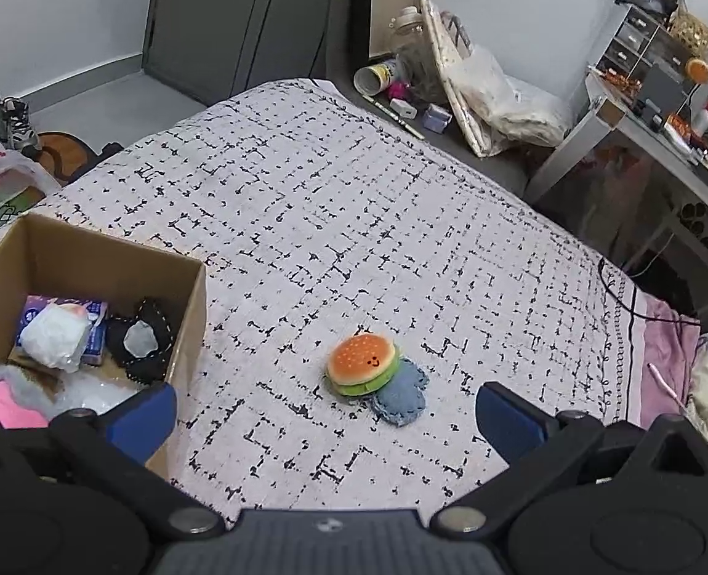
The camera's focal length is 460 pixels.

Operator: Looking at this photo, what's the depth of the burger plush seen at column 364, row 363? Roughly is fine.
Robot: Around 36 cm
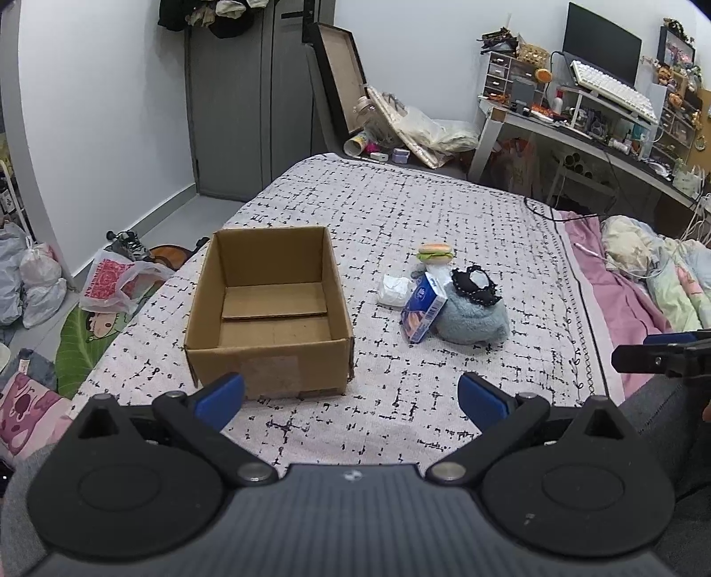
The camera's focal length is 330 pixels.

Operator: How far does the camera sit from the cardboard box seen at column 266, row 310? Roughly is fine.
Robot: Around 43 cm
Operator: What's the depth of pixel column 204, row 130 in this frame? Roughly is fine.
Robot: Around 145 cm
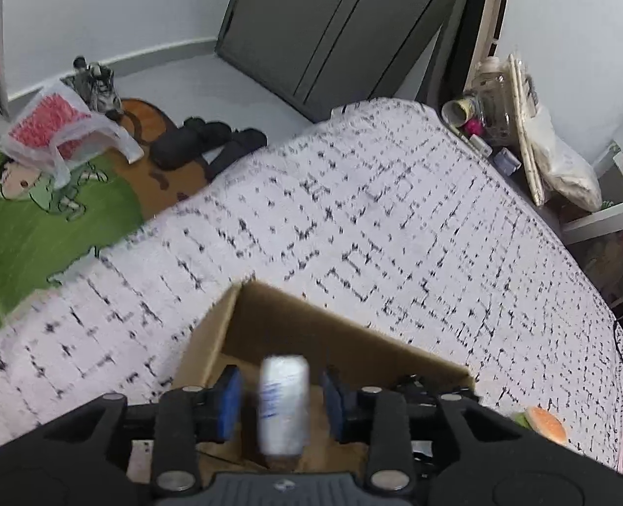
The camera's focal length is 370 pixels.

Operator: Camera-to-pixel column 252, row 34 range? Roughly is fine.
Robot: Around 127 cm
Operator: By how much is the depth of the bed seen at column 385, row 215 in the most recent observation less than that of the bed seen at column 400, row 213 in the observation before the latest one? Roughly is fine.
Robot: 27 cm
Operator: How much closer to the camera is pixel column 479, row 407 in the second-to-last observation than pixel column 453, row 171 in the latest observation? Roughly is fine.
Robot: 42 cm
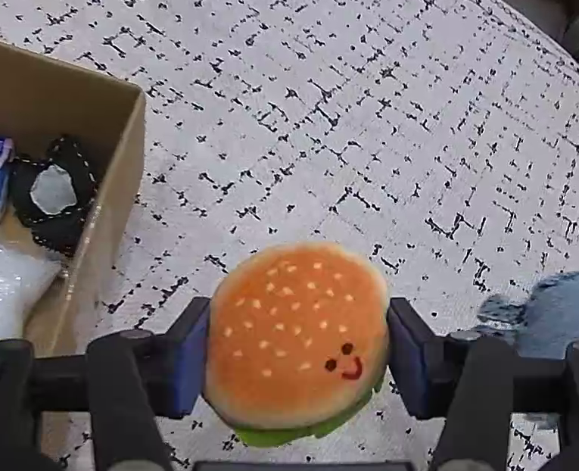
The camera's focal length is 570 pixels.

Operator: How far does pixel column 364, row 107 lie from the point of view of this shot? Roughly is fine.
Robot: Around 45 cm
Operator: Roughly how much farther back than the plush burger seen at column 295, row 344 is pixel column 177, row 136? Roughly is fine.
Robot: Around 25 cm
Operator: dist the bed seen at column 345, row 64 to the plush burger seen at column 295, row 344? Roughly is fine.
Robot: Around 39 cm
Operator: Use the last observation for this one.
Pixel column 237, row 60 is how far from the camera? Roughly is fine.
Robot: Around 43 cm
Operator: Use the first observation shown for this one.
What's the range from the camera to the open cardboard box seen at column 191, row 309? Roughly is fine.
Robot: Around 28 cm
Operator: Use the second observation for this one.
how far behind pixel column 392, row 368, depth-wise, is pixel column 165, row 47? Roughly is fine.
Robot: Around 65 cm
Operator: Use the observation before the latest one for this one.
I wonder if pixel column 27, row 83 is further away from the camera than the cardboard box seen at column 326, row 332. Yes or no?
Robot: Yes
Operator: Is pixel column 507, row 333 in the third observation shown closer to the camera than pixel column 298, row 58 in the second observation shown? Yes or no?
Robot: Yes
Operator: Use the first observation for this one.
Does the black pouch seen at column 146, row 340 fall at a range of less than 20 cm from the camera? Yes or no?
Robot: No
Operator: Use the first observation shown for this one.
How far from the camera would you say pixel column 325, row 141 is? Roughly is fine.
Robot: Around 63 cm
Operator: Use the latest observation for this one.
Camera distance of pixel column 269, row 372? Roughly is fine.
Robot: Around 12 cm
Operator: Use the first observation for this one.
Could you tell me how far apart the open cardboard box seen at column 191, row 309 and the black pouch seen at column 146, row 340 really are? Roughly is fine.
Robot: Around 7 cm
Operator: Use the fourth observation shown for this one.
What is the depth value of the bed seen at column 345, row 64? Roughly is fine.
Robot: Around 48 cm
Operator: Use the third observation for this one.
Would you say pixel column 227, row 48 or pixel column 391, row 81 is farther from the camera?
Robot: Pixel column 227, row 48
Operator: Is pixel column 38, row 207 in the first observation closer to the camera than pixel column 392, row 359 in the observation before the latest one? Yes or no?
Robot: No
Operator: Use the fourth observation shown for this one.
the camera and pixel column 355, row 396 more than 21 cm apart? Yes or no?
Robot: No
